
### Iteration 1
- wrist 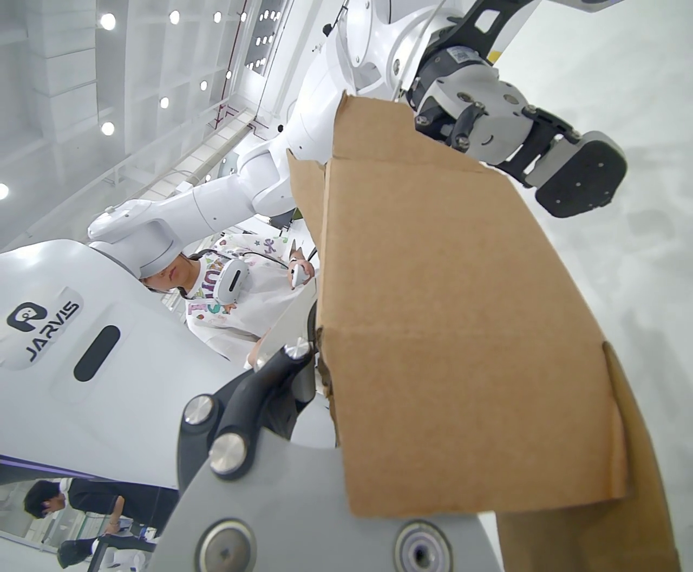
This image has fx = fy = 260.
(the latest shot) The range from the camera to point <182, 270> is 83.1cm.
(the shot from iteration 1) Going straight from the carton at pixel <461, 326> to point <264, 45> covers 780.6cm.

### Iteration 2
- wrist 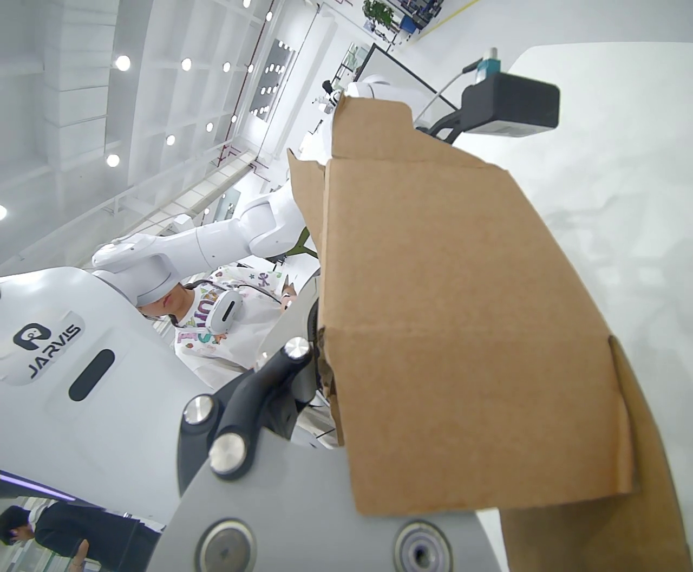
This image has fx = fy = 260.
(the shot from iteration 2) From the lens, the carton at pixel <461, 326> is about 6.7cm away.

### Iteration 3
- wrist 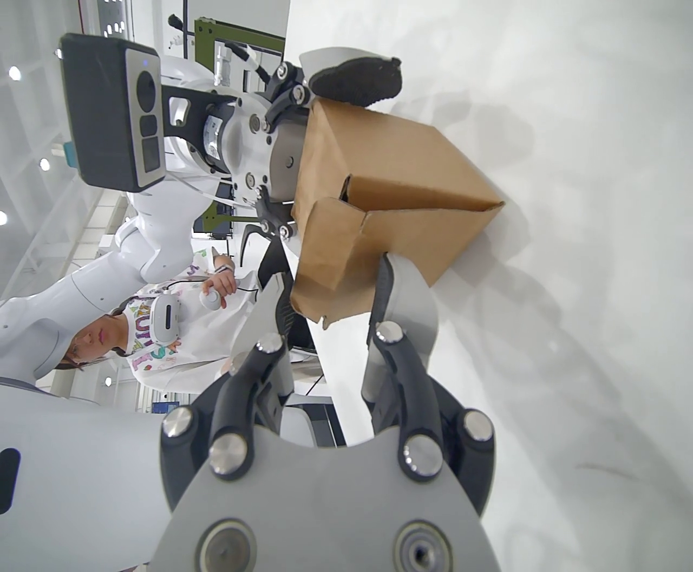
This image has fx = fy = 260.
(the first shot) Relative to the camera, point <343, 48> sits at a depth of 26.2cm.
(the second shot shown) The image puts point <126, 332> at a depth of 35.4cm.
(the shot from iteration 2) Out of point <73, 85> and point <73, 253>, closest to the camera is point <73, 85>.
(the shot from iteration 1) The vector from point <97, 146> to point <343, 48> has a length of 591.7cm.
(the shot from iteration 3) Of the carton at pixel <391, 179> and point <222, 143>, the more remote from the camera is point <222, 143>.
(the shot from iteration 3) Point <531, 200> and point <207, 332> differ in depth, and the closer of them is point <531, 200>.
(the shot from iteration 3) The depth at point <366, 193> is 9.8cm.
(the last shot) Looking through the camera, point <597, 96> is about 8.8cm away.
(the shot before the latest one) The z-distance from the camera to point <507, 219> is 9.2cm.
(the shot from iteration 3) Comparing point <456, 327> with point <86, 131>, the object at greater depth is point <456, 327>.
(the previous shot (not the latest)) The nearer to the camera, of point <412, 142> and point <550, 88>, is point <412, 142>.
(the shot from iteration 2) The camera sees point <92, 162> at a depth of 402.8cm.
